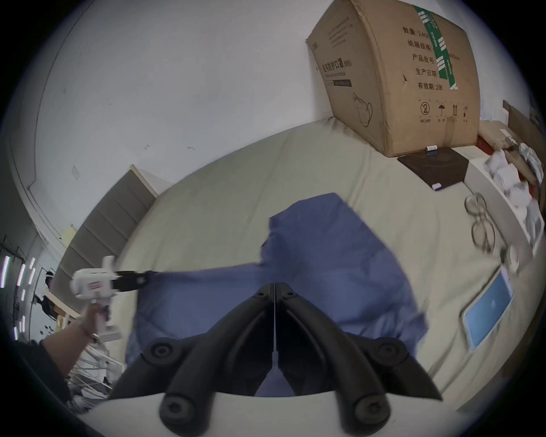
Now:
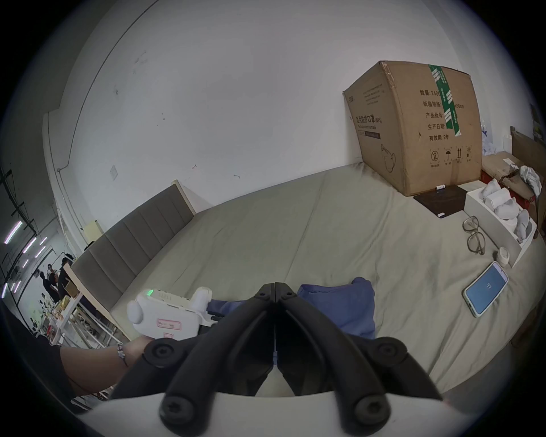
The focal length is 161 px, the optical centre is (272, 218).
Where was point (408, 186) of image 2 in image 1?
[390, 145]
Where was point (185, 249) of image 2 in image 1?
[143, 241]
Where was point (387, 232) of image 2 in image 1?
[361, 210]
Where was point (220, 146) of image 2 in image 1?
[169, 118]
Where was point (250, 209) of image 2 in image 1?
[203, 184]
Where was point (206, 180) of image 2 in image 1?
[161, 158]
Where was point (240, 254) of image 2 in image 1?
[185, 245]
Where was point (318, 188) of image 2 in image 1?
[278, 150]
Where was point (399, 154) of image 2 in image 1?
[377, 103]
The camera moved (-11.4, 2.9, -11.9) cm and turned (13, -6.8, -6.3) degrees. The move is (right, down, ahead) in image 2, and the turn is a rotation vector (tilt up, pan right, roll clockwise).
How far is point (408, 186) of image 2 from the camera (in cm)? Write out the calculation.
Same point in image 1: (390, 145)
Lens distortion: too large to triangulate
Estimated depth ≈ 45.6 cm
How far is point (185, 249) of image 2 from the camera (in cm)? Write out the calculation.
Same point in image 1: (143, 241)
Lens distortion: too large to triangulate
Estimated depth ≈ 81.3 cm
